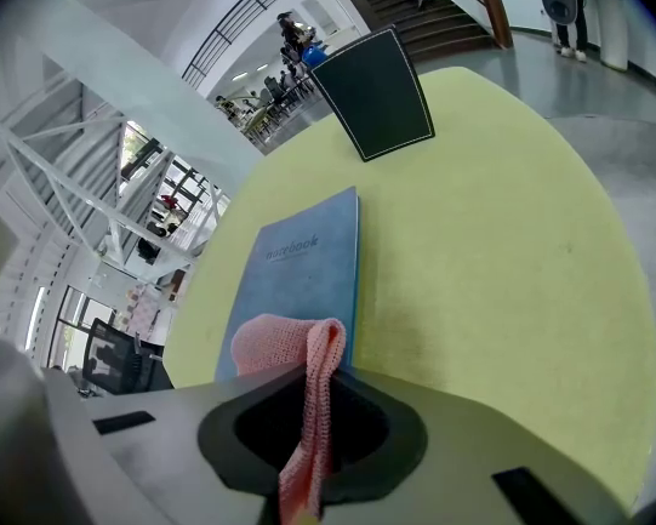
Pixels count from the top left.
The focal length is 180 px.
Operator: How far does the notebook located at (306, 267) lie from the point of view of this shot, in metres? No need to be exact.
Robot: 0.16
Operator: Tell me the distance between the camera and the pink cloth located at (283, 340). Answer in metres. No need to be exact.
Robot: 0.11
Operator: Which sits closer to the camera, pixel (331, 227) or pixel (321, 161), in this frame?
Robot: pixel (331, 227)
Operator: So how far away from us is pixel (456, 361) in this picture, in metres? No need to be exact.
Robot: 0.08
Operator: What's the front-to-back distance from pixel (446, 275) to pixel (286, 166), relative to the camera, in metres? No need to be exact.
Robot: 0.24
